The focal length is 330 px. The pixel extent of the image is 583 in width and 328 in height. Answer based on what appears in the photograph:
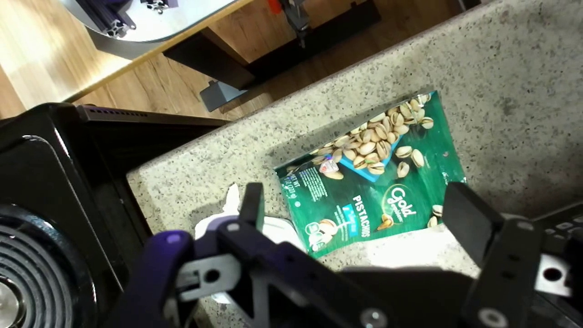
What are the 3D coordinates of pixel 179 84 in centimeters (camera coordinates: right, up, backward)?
(-42.0, 29.7, -123.1)

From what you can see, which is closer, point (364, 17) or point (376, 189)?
point (376, 189)

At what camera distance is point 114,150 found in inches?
16.51

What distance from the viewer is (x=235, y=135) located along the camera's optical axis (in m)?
0.394

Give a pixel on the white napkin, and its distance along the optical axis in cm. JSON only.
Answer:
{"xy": [277, 228], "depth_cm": 39.4}

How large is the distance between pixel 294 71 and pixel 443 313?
3.764ft

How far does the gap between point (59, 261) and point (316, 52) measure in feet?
3.097

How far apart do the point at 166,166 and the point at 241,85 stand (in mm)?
691

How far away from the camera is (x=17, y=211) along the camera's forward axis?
0.371 metres

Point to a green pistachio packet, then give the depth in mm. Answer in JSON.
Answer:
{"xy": [374, 182], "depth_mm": 350}

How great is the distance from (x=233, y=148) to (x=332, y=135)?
0.117 meters

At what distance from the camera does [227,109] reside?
1202mm

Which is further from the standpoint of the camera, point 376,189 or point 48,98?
point 48,98

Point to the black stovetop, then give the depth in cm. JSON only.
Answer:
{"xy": [41, 179], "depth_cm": 36.3}

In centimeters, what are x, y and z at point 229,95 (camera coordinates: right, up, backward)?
(-22.1, 23.8, -115.0)

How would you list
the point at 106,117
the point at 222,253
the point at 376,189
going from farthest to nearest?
the point at 106,117, the point at 376,189, the point at 222,253

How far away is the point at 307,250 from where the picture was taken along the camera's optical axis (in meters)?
0.349

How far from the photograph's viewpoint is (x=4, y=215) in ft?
1.226

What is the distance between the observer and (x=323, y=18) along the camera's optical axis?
1.103 m

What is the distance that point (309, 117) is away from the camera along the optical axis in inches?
15.14

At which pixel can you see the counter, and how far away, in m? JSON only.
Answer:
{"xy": [509, 82], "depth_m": 0.364}
